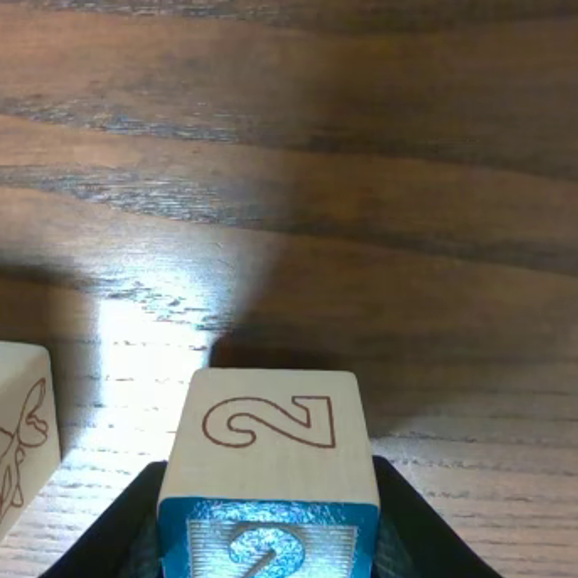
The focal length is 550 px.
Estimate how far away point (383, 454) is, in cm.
10.6
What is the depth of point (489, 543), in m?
0.11
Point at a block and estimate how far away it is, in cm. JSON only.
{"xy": [268, 499], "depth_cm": 7.3}
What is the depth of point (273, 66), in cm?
8.5
